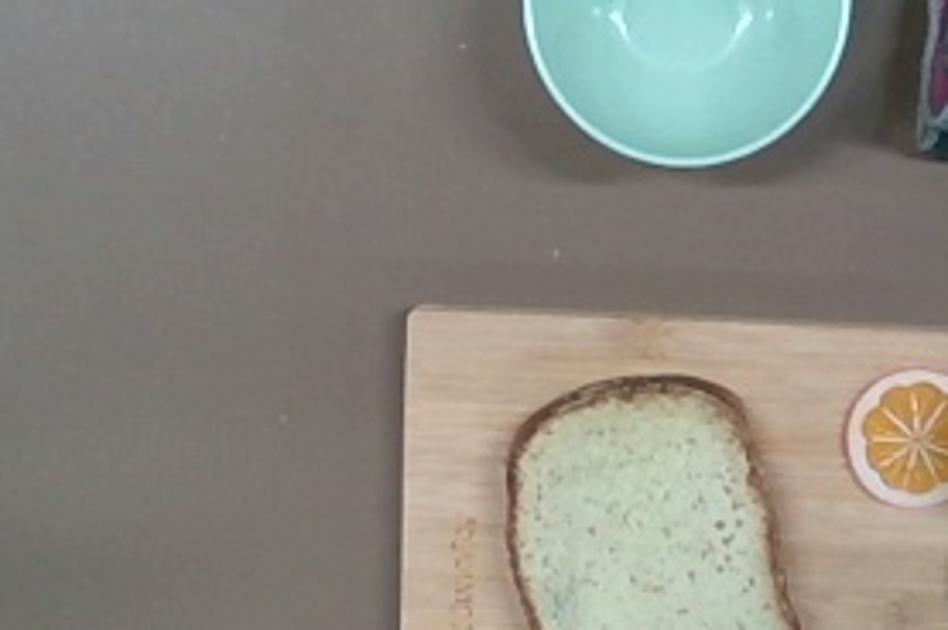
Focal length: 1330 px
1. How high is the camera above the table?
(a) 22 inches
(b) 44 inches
a
